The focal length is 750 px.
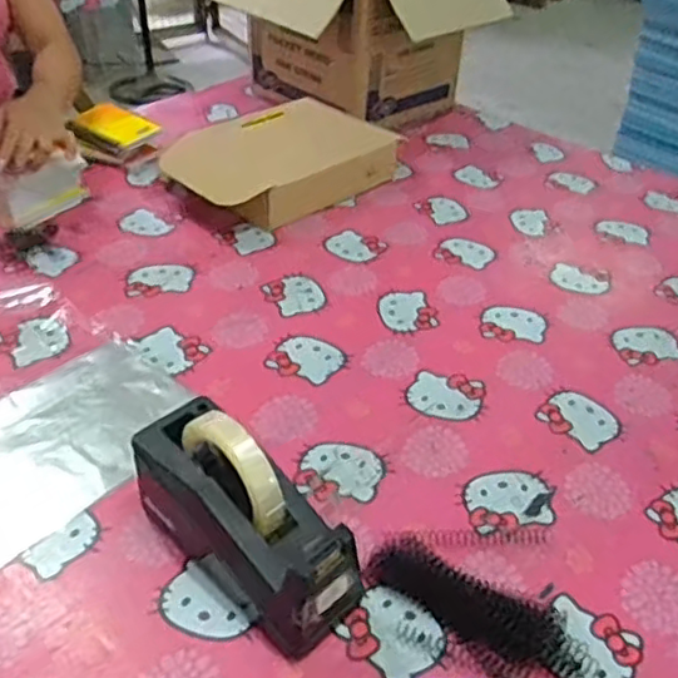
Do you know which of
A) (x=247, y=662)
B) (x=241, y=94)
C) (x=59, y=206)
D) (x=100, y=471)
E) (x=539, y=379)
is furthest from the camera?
(x=241, y=94)

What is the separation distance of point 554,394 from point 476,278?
0.230 metres

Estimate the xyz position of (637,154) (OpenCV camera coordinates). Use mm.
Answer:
(839, -519, 2049)

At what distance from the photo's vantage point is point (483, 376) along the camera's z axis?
0.834 metres

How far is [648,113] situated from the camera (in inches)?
77.46

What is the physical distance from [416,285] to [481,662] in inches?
20.15

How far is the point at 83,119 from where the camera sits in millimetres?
1236

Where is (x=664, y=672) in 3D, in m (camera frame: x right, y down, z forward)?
(0.253, 0.256, 0.580)

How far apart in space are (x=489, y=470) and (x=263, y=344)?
29.5cm

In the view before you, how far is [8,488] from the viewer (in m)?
0.698

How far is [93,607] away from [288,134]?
0.718 metres

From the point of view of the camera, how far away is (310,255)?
101.9 centimetres

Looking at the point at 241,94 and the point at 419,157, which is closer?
the point at 419,157

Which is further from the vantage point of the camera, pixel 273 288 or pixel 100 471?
pixel 273 288

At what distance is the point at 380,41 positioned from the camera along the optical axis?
4.026 ft

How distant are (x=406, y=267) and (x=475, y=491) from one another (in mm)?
389

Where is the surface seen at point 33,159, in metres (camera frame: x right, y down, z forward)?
(-0.406, -0.240, 1.008)

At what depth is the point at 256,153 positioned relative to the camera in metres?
1.032

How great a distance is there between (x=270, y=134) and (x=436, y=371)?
1.551 ft

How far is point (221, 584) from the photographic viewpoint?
0.620m

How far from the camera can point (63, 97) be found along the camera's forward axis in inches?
43.21

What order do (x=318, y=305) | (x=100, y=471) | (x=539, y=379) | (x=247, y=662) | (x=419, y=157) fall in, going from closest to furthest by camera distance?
(x=247, y=662), (x=100, y=471), (x=539, y=379), (x=318, y=305), (x=419, y=157)

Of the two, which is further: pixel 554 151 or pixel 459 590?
pixel 554 151
